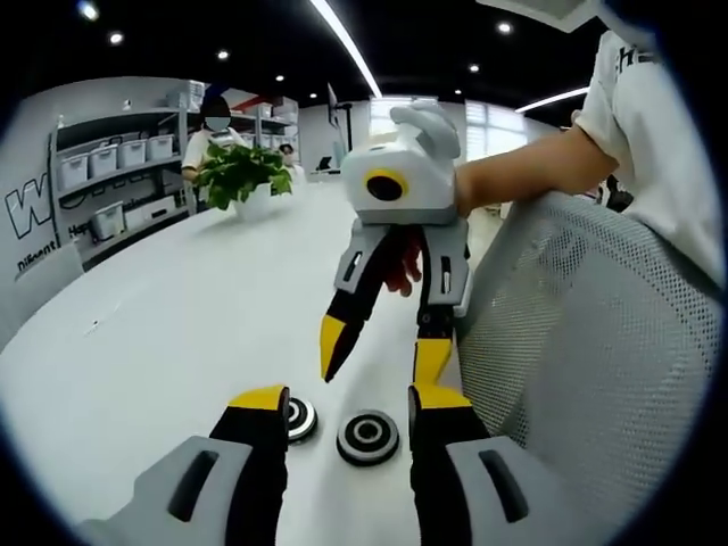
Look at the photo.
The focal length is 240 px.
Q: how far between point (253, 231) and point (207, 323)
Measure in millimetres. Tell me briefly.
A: The estimated distance from point (207, 323) to point (253, 231) is 441 mm.
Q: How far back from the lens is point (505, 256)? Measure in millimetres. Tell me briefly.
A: The range from the camera to point (505, 256) is 246 mm.
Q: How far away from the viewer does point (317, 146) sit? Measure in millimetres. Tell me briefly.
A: Point (317, 146) appears at a camera distance of 5008 mm.
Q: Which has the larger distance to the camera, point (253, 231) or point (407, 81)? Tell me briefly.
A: From the camera's viewpoint, the farther of point (253, 231) and point (407, 81) is point (407, 81).
